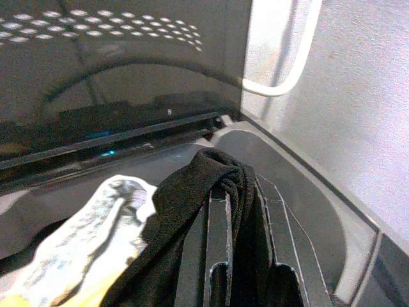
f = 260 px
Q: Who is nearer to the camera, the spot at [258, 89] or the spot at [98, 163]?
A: the spot at [98, 163]
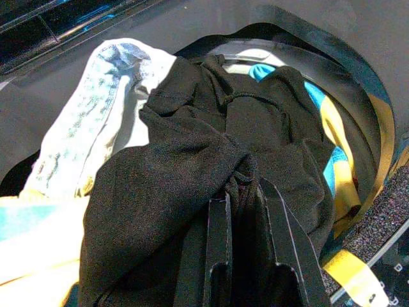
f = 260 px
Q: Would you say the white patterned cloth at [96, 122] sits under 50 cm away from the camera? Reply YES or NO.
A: YES
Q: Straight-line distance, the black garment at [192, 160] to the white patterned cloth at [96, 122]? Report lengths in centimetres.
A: ~16.4 cm
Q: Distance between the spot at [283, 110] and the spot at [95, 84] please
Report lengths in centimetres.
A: ~16.6 cm
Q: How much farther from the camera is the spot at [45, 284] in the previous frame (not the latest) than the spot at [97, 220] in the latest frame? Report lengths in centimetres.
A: 15.3 cm
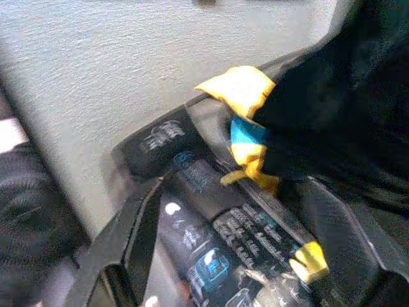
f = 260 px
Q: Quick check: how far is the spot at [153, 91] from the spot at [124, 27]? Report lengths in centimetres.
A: ~10.1 cm
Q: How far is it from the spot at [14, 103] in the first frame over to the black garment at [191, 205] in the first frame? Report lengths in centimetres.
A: ~25.4 cm
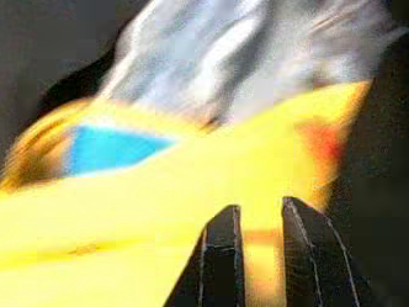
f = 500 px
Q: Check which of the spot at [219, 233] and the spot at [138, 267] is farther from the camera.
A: the spot at [138, 267]
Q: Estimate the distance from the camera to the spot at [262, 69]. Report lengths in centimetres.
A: ~20.8 cm
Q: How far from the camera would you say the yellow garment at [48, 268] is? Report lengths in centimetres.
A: ~11.3 cm
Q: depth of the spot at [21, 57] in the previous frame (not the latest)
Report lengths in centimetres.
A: ~29.9 cm
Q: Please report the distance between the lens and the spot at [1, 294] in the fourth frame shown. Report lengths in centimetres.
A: ~11.0 cm
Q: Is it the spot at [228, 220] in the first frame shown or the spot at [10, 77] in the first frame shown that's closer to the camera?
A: the spot at [228, 220] in the first frame shown
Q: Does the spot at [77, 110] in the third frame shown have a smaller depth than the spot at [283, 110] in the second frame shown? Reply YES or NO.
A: NO
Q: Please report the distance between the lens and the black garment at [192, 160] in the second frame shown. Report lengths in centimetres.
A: ~9.5 cm
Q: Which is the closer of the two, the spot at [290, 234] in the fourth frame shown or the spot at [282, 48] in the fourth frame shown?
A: the spot at [290, 234] in the fourth frame shown
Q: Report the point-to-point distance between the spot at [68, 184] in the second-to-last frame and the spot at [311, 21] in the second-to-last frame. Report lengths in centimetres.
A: ~54.9 cm
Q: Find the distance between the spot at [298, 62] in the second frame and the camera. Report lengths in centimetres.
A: ~32.1 cm
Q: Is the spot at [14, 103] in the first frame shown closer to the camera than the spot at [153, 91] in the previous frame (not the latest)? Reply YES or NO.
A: YES
